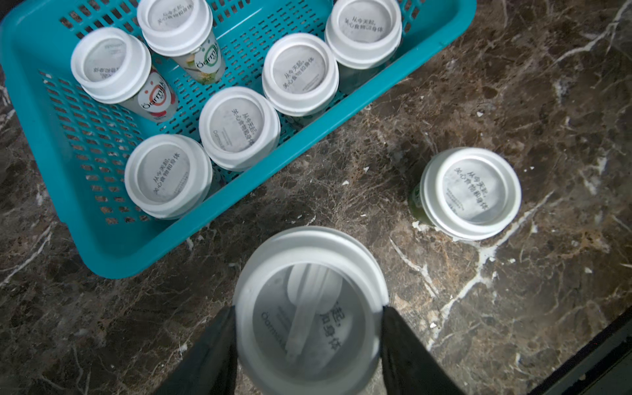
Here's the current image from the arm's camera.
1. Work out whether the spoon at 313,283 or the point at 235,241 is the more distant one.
The point at 235,241
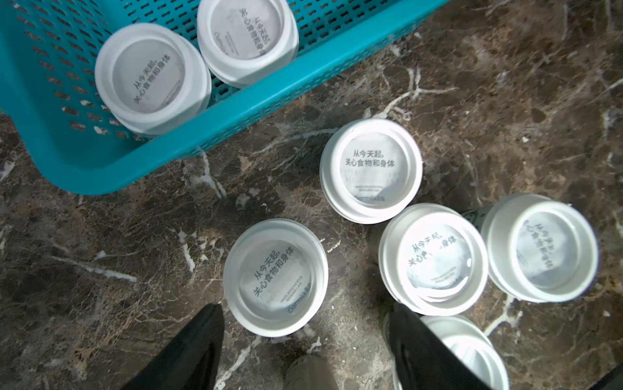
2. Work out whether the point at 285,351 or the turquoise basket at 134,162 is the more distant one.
The point at 285,351
